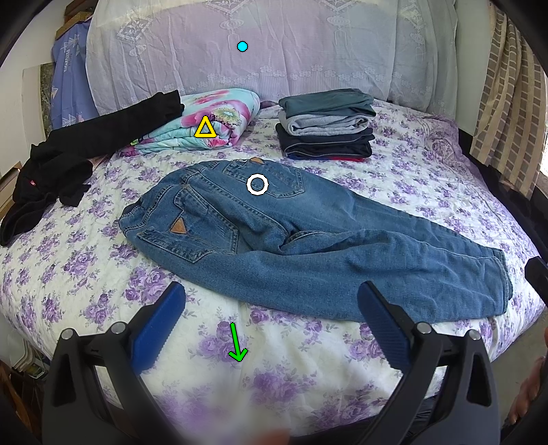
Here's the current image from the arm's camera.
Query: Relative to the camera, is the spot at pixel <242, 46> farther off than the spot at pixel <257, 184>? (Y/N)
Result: Y
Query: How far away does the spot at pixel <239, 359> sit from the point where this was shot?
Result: 6.7 in
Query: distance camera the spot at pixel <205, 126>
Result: 20.3 in
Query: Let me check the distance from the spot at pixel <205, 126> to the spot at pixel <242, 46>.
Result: 19.7 in
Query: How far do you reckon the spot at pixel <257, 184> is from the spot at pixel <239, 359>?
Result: 9.9 in
